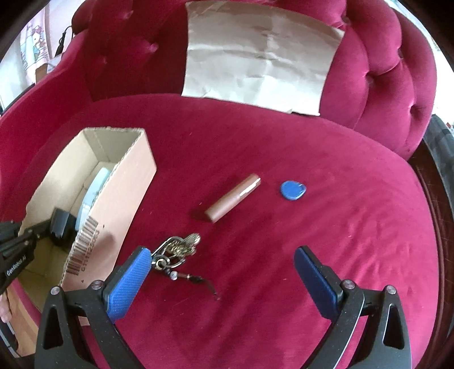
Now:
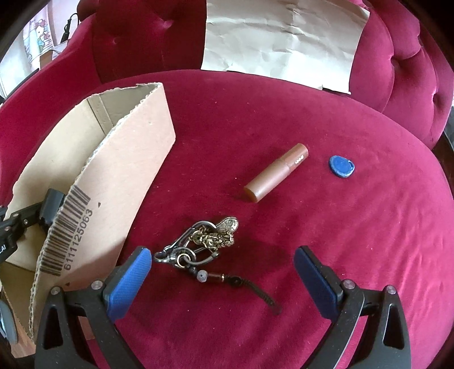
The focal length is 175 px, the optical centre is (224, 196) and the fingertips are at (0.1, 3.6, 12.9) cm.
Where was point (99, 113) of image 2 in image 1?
[93, 144]
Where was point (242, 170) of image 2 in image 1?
[205, 197]
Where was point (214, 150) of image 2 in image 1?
[185, 179]
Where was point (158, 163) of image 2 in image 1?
[142, 193]
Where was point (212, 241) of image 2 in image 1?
[180, 251]
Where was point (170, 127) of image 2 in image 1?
[151, 163]
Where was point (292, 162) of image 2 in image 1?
[243, 191]
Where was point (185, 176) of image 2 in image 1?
[161, 202]
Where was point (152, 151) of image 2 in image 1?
[138, 185]
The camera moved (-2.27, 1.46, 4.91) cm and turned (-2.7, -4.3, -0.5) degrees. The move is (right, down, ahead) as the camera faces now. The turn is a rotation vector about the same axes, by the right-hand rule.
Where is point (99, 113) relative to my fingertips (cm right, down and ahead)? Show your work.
Same point in image 1: (93, 144)
Lens distortion: too large to triangulate
Estimated depth ≈ 15.4 cm
Right of the camera ≈ -15.2 cm
Down from the camera ≈ -10.1 cm
From the fingertips = (right, down, depth) - fingertips = (-15.2, -10.1, 15.4) - (0.1, 3.6, 12.9) = (-15.3, -13.7, 2.5) cm
Would closing now pinch that exact spot? no
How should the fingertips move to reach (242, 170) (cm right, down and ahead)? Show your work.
Same point in image 1: (205, 197)
Lens distortion: small
Corrected for the turn = (205, 197) rotated by (2.7, 4.3, 0.5) degrees = (218, 189)
Disparity in x = 218 - 242 = -24 px
Pixels from centre = 218 - 224 = -6 px
Depth = (focal length · move right - pixels from centre · move ahead) / disparity = (175 · (-2.27) - (-6) · 4.91) / (-24) = (-397.25 - (-29.46)) / (-24) = -367.79 / (-24) = 15.3 cm
Right of the camera = (x - centre x) · depth / focal length = (242 - 224) · 15.3 / 175 = 1.6 cm
Down from the camera = (y - centre y) · depth / focal length = (170 - 196) · 15.3 / 175 = -2.3 cm
From the fingertips = (right, down, depth) - fingertips = (1.6, -2.3, 15.3) - (0.1, 3.6, 12.9) = (1.5, -5.9, 2.4) cm
Would closing now pinch that exact spot? no
